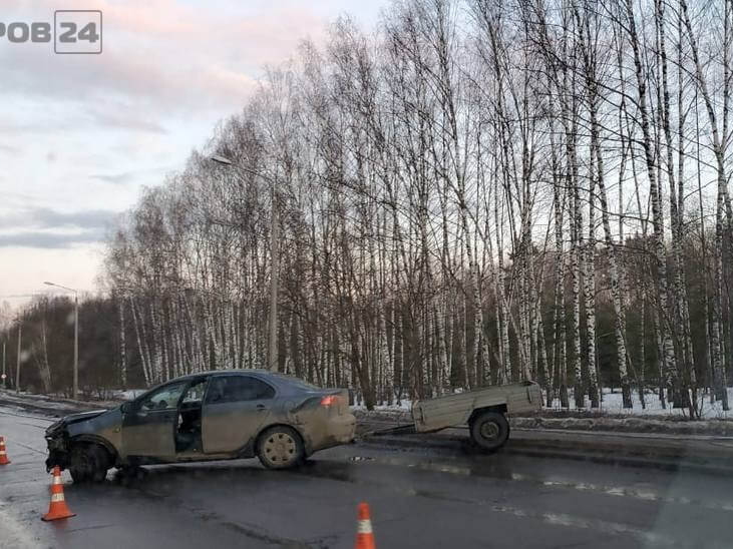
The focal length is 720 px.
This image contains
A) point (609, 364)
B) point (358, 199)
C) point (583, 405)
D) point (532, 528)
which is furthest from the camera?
point (609, 364)

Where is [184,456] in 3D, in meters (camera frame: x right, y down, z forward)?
(-2.77, 2.76, 10.91)

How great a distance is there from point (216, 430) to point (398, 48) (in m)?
17.4

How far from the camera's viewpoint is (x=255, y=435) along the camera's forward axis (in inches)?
430

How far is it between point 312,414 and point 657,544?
5.97 metres

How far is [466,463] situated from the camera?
11.2 m

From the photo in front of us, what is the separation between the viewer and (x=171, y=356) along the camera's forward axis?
198ft

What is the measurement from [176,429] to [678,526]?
284 inches

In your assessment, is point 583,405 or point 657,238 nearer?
point 657,238

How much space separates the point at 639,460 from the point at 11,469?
36.2 ft

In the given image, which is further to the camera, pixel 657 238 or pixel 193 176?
pixel 193 176

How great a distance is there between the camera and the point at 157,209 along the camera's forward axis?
47.6m

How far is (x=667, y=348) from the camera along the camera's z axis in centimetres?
1951

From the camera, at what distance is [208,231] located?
40.6 m

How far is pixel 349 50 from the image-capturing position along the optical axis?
86.8ft

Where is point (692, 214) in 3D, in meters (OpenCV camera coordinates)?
(10.27, -1.88, 22.79)

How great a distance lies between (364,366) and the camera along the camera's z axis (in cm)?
2516

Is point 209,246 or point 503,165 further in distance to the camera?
point 209,246

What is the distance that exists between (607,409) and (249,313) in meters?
23.9

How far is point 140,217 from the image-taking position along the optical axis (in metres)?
49.3

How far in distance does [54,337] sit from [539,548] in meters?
77.8

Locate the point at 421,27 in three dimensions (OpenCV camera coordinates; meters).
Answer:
(1.83, -8.20, 23.91)

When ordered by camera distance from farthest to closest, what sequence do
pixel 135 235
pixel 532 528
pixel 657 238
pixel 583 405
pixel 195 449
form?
pixel 135 235 → pixel 583 405 → pixel 657 238 → pixel 195 449 → pixel 532 528
